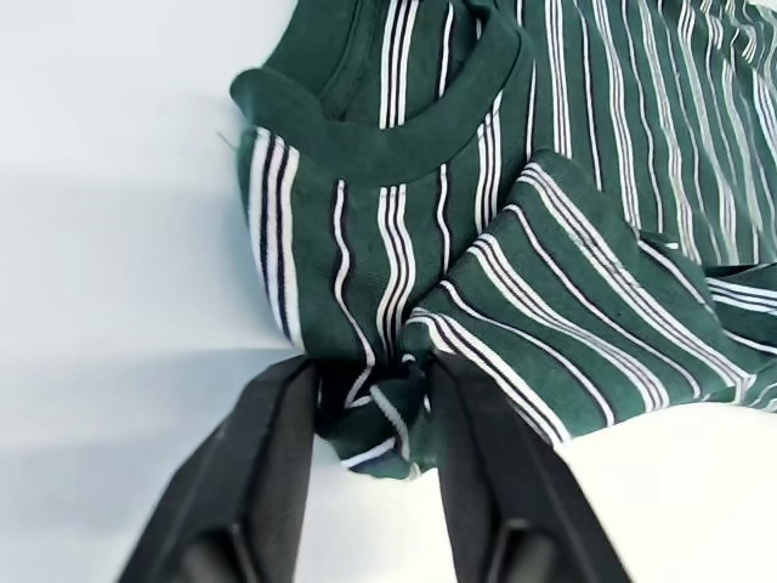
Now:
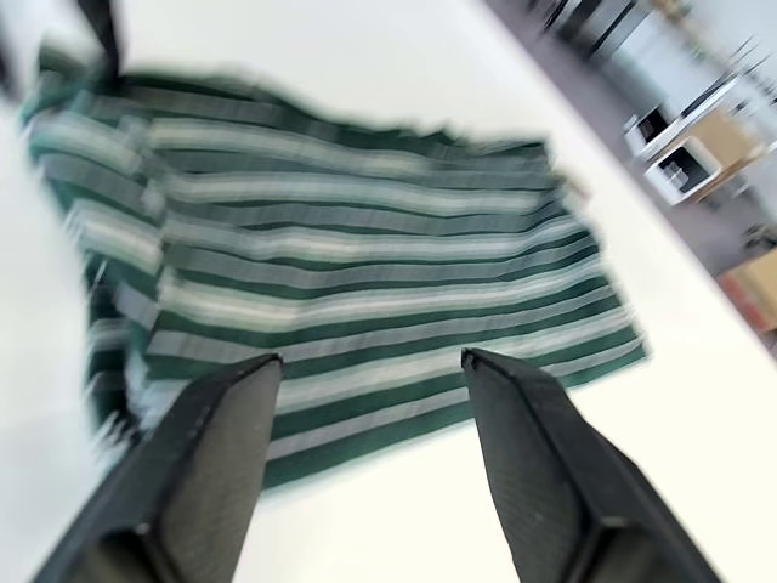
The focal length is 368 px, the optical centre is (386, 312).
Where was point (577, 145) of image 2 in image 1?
out of view
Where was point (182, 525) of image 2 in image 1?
on the gripper
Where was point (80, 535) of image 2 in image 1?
on the gripper
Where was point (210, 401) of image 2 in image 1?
on the gripper
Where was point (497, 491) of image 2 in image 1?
on the gripper
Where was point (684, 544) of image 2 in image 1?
on the gripper
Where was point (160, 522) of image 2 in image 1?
on the gripper
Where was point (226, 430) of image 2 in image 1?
on the gripper
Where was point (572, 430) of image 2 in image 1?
on the gripper
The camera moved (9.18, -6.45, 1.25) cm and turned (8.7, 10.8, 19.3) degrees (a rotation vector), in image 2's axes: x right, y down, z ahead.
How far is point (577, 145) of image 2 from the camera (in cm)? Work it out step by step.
Match in image 1: out of view, so can't triangulate
Depth by eye ~ 43.2 cm
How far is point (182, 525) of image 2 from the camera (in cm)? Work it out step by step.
Match in image 1: it moves with the camera, so can't triangulate
Depth by eye ~ 5.4 cm
